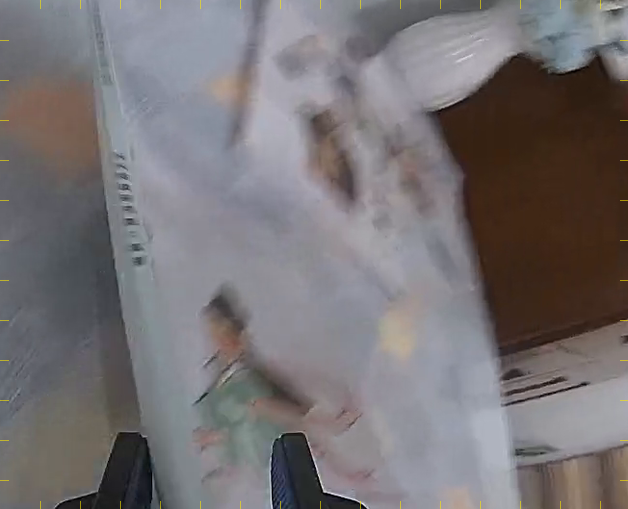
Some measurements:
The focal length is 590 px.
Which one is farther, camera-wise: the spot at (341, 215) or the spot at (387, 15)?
the spot at (387, 15)
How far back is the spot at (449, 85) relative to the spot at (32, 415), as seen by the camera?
about 40.7 cm
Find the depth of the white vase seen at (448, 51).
about 55.0 cm
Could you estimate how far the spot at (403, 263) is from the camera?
about 44.3 cm
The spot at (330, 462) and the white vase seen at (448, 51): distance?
about 42.0 cm
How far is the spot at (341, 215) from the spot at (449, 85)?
about 26.4 cm
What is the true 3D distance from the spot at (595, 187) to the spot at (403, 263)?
about 27.8 cm
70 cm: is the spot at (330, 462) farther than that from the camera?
no
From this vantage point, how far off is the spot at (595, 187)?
about 57.3 cm
